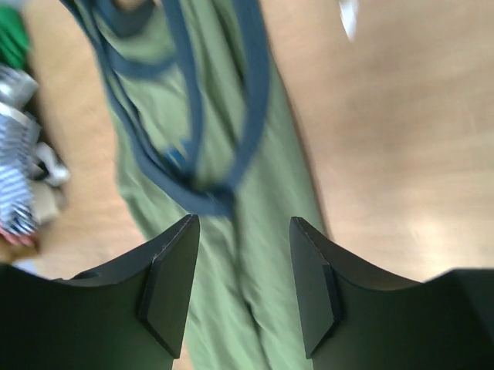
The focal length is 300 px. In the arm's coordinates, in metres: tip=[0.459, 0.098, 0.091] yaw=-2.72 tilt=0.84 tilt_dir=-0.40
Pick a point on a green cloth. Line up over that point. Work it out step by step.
Green cloth: at (244, 320)
Where the gripper would land: (311, 185)
Gap right in the image ≈ -0.052 m
Gap up in the image ≈ -0.136 m
Image right, in the arm's axes = (cos(yaw), sin(yaw)) = (cos(-2.72), sin(-2.72)) = (-0.912, -0.409)
Image up, in the arm's axes = (-sin(yaw), cos(yaw)) = (0.409, -0.912)
Move = gap right * image right + gap up * image up = -0.052 * (-0.912, -0.409) + (-0.136) * (0.409, -0.912) = (-0.008, 0.145) m
Target = tip + move = (0.459, 0.098) + (-0.008, 0.145) = (0.451, 0.243) m
Distance to move = sqrt((-0.008)^2 + 0.145^2) = 0.145 m
Lined up before moving (within 0.02 m)? 0.145 >= 0.02, so no
